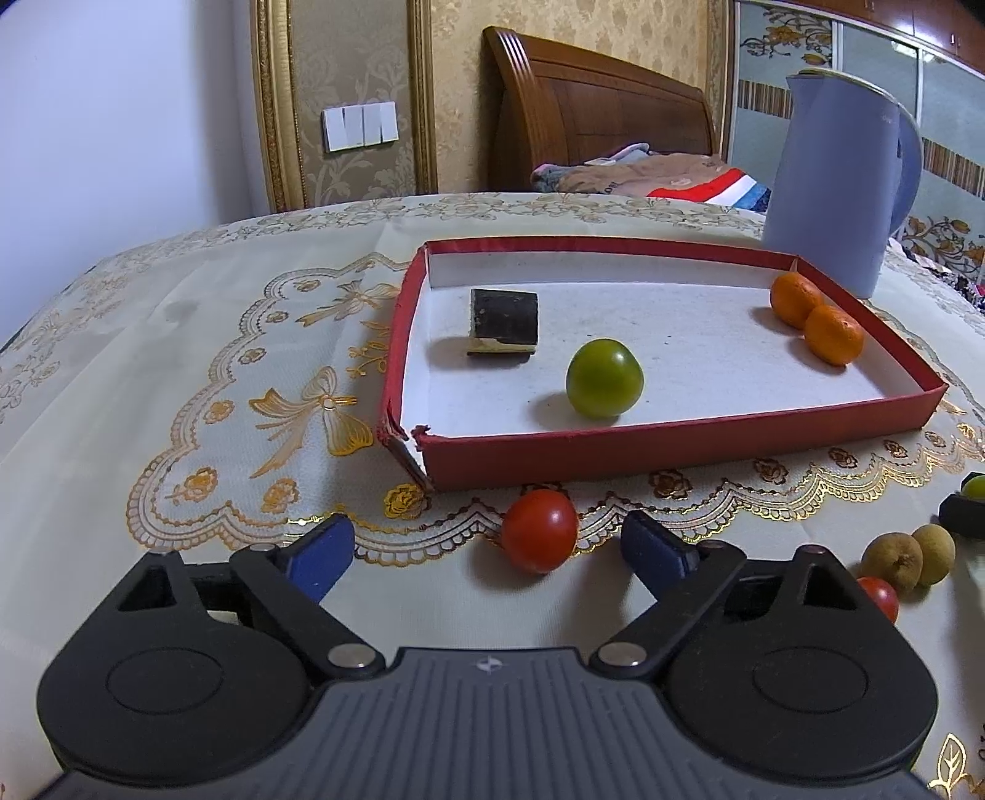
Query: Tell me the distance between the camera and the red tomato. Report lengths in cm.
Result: 14.0 cm
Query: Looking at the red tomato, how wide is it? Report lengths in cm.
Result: 2.5 cm
